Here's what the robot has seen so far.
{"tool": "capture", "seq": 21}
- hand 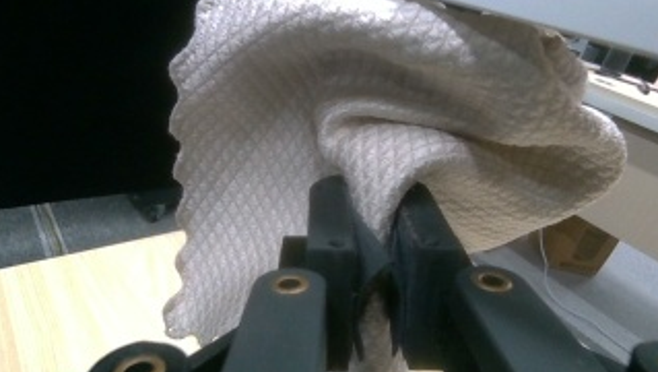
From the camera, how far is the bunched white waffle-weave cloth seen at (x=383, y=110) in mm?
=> roughly 96 mm
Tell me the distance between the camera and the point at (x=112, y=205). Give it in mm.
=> roughly 1519 mm
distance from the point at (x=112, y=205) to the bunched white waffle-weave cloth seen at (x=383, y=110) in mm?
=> roughly 1611 mm
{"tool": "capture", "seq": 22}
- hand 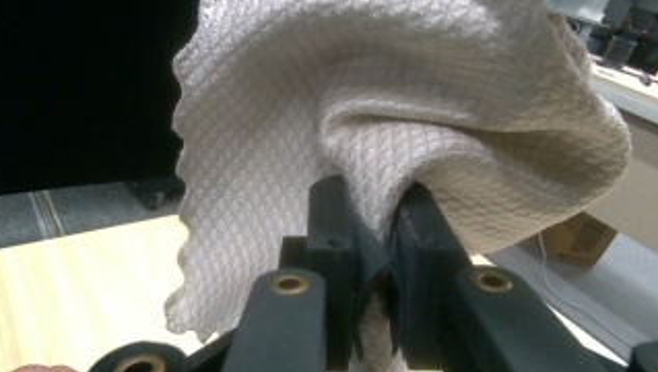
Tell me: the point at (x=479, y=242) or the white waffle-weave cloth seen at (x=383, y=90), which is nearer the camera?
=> the white waffle-weave cloth seen at (x=383, y=90)
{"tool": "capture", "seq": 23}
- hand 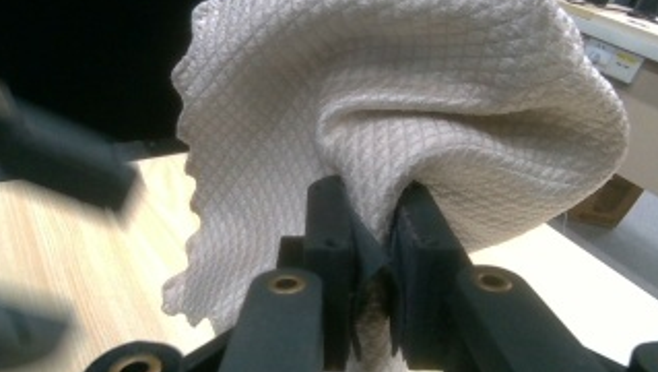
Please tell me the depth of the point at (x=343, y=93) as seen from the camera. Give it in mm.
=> roughly 107 mm
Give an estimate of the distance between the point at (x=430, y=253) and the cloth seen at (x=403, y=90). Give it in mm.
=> roughly 40 mm
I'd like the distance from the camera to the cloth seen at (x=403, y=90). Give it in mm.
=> roughly 98 mm
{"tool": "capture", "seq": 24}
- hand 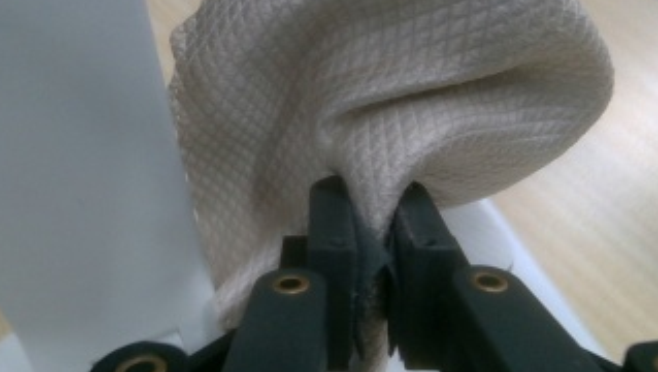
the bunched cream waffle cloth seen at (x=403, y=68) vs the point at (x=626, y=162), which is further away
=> the point at (x=626, y=162)
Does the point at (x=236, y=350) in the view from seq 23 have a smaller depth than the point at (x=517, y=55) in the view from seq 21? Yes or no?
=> yes
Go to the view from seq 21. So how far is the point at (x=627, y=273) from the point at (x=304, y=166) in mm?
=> roughly 2287 mm
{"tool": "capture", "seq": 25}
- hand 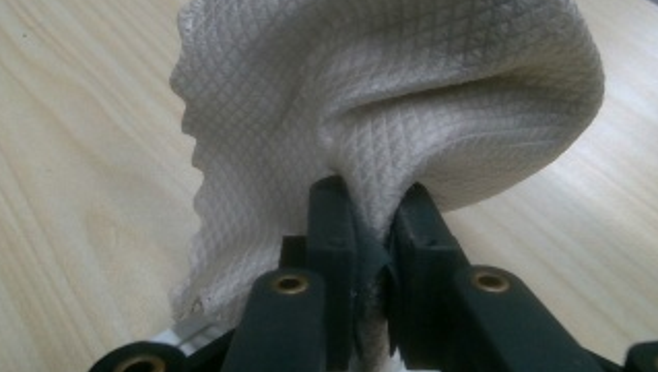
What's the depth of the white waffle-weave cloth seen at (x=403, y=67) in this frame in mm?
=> roughly 86 mm
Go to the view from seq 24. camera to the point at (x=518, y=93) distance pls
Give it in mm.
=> roughly 93 mm
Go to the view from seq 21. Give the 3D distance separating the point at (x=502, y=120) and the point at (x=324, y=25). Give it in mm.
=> roughly 42 mm
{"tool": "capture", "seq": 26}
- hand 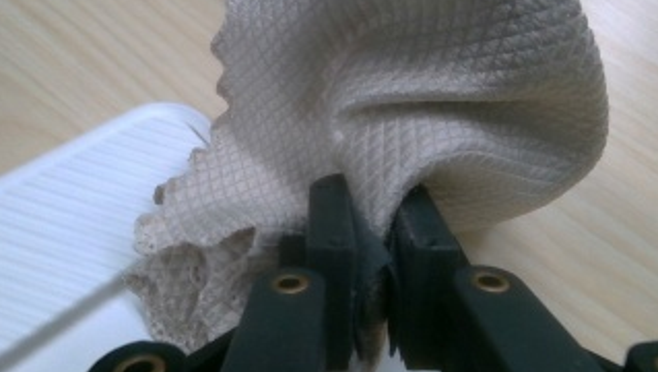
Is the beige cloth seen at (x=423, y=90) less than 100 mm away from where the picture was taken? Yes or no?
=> yes
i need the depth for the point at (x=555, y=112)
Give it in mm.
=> roughly 88 mm
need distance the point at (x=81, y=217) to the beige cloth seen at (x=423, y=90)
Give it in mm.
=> roughly 101 mm
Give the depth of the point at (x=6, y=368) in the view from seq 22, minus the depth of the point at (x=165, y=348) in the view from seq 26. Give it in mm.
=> 232 mm
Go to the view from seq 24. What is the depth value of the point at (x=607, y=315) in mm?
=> roughly 170 mm
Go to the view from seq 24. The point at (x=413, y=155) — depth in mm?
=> roughly 89 mm
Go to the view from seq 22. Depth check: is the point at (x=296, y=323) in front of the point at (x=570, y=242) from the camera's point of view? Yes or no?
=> yes
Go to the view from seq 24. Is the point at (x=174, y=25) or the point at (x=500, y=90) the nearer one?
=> the point at (x=500, y=90)
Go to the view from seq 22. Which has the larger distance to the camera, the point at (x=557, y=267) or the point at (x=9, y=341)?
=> the point at (x=557, y=267)
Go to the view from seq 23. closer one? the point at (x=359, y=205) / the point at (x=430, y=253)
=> the point at (x=430, y=253)
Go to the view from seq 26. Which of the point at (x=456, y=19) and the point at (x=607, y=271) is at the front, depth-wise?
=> the point at (x=456, y=19)
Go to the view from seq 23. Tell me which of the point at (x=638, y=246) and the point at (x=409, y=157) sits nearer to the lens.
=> the point at (x=409, y=157)
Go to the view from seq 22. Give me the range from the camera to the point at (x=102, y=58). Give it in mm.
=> roughly 1069 mm
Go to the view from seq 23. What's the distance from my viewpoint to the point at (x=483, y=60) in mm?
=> roughly 91 mm
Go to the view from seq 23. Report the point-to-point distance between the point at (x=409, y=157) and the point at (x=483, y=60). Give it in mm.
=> roughly 25 mm
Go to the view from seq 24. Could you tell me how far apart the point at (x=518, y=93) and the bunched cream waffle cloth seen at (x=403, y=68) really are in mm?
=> roughly 25 mm
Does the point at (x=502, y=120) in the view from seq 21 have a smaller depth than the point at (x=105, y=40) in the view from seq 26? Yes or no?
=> yes
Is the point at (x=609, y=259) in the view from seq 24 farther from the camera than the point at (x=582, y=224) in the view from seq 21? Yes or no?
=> no
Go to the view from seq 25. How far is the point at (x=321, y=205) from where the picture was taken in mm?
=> roughly 87 mm
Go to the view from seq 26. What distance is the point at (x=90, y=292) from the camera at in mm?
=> roughly 116 mm
